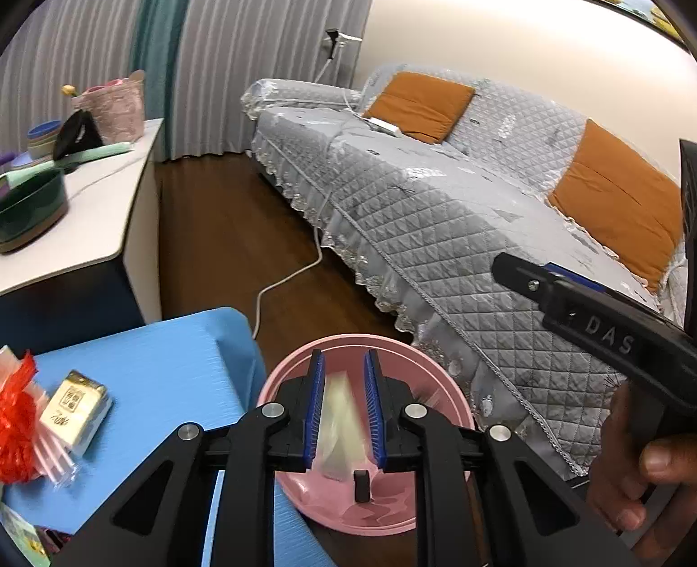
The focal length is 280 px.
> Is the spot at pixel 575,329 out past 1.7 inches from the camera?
Yes.
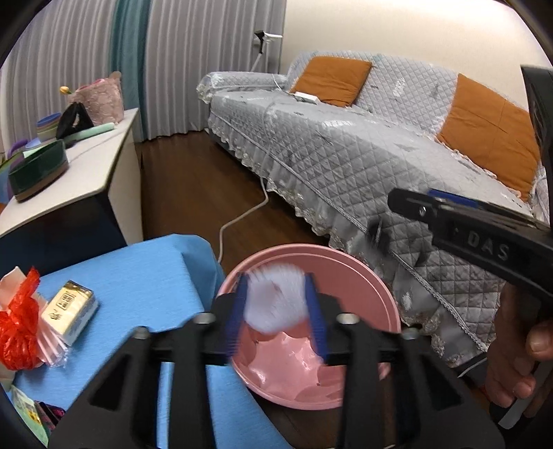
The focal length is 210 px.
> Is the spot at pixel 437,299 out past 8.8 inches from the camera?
Yes.
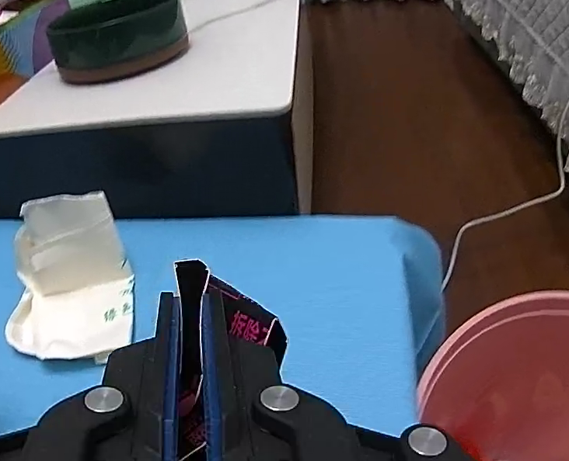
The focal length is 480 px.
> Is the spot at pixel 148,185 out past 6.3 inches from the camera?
Yes.
